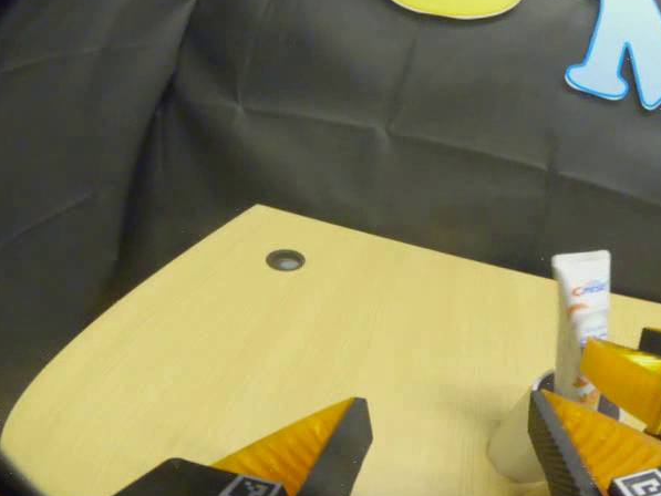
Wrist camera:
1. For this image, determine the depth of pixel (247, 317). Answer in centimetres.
44.4 cm
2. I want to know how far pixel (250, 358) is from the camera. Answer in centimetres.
38.0 cm
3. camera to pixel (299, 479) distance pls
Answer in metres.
0.084 m
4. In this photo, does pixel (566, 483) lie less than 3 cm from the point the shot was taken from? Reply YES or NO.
NO
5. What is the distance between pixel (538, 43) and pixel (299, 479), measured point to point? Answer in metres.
0.707 m
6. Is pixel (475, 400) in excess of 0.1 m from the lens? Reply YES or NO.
YES
